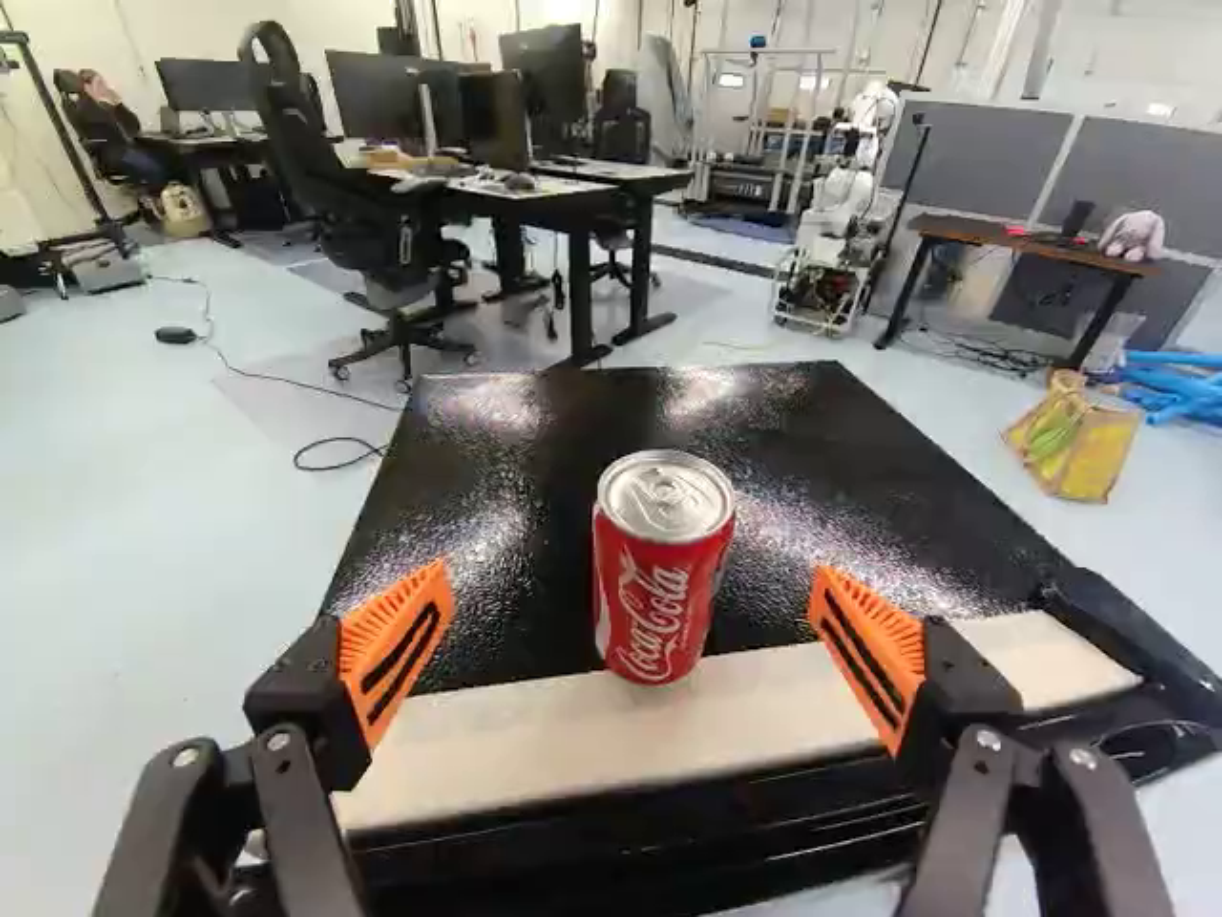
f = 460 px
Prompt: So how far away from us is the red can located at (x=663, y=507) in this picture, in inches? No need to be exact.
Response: 7 inches

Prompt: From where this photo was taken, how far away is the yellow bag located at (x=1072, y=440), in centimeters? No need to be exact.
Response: 161 centimeters

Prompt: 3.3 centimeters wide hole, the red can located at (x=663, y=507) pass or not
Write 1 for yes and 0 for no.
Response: 0

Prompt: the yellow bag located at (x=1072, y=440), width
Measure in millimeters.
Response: 381 millimeters

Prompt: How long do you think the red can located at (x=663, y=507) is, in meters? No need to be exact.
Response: 0.11 meters

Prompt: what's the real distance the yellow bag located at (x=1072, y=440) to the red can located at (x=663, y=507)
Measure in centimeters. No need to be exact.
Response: 214 centimeters

